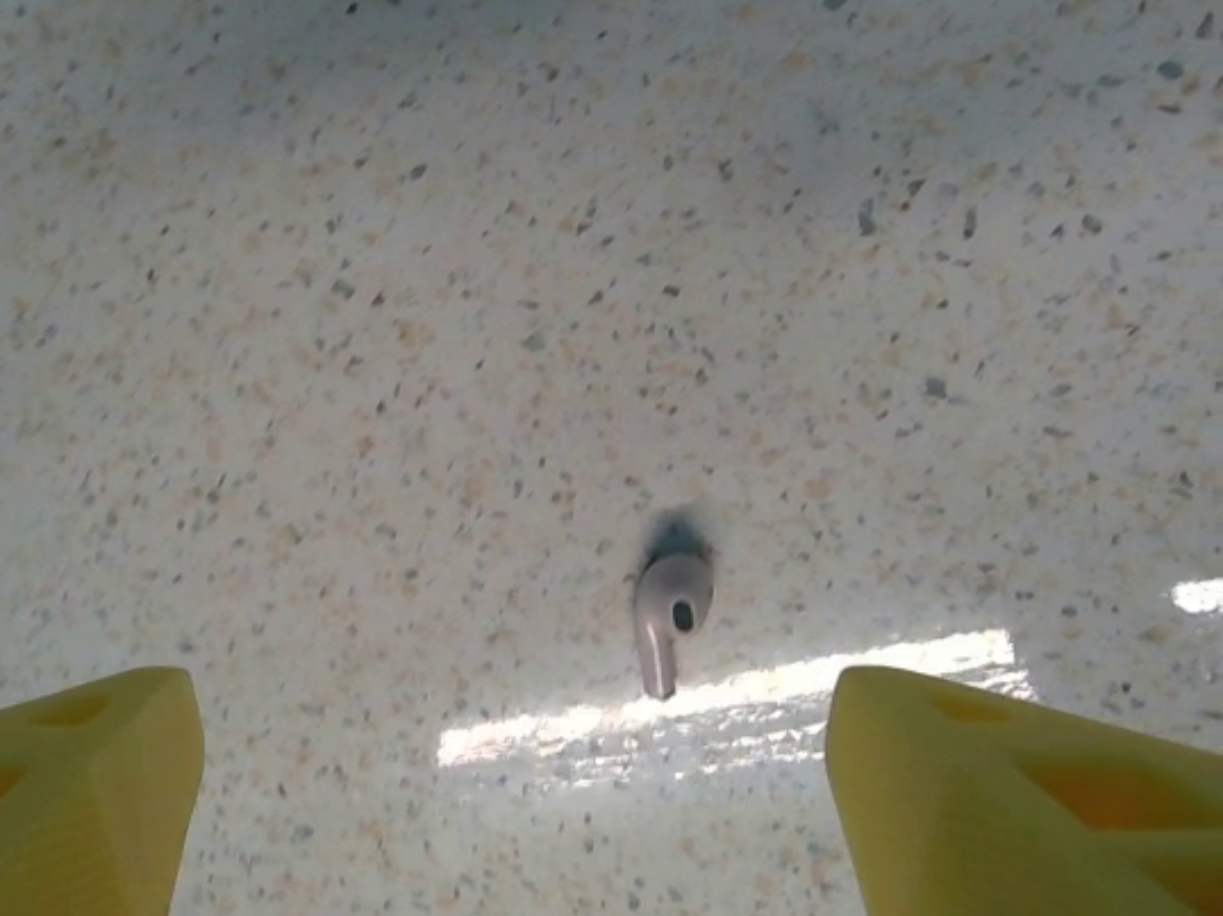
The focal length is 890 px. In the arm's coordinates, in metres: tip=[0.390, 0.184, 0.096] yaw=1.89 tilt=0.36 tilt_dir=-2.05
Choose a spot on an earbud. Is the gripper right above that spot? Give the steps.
Earbud: at (674, 587)
Where the gripper would land: (621, 475)
Gap right in the picture ≈ 0.011 m
Gap up in the picture ≈ -0.016 m
Picture right, in the arm's axes = (cos(yaw), sin(yaw)) = (cos(1.89), sin(1.89)) = (-0.314, 0.949)
Picture up, in the arm's axes = (-sin(yaw), cos(yaw)) = (-0.949, -0.314)
Move = gap right × picture right + gap up × picture up = 0.011 × (-0.314, 0.949) + (-0.016) × (-0.949, -0.314) = (0.012, 0.015) m
Goal = tip + move = (0.390, 0.184) + (0.012, 0.015) = (0.402, 0.199) m
Distance to move = √(0.012² + 0.015²) = 0.019 m
Lined up (within 0.02 m)? 0.019 < 0.02, so yes
